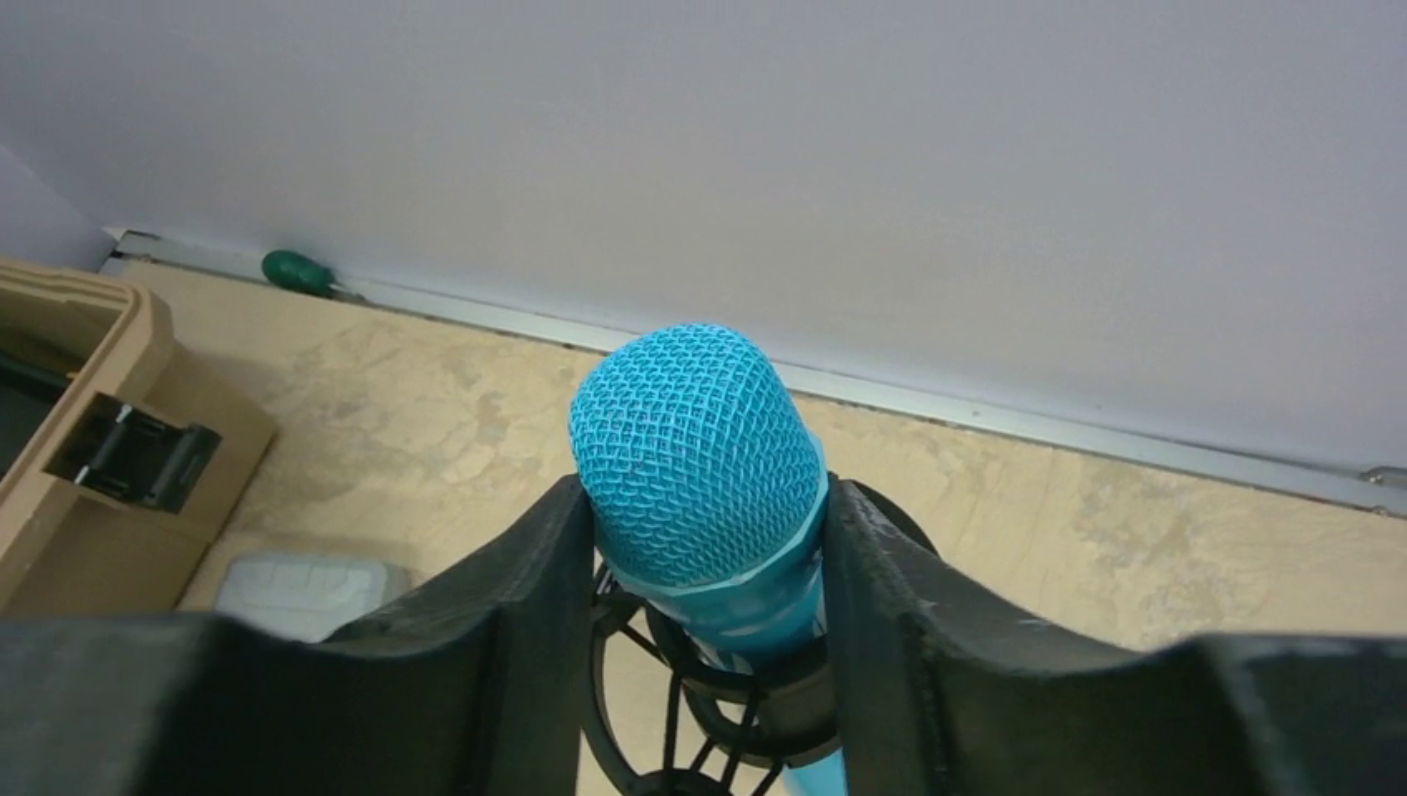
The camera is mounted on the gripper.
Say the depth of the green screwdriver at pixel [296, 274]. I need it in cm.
I'd estimate 64.2cm.
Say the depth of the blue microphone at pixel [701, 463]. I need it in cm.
I'd estimate 12.6cm.
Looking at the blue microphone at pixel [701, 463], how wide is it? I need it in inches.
I'd estimate 1.8in.
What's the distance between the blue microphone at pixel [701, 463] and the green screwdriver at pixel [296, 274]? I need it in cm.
Somewhere around 65.1cm.
